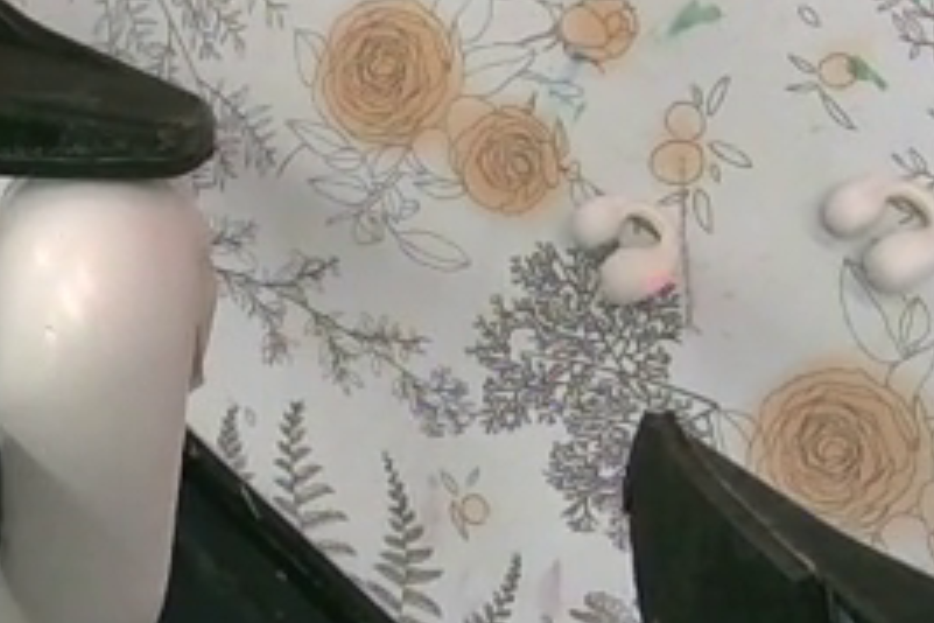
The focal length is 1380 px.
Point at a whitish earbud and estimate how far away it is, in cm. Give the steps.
Position in the image: (890, 208)
Opposite edges: (856, 181), (930, 270)
Size in pixels = sqrt((930 - 856)^2 + (270 - 181)^2) = 116 px
Real size ≈ 2.5 cm
Distance from the camera = focal length * real size / size in pixels = 1380 * 2.5 / 116 = 29.7 cm
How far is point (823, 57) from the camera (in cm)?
31.9
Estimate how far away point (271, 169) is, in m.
0.38
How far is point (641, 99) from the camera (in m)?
0.34
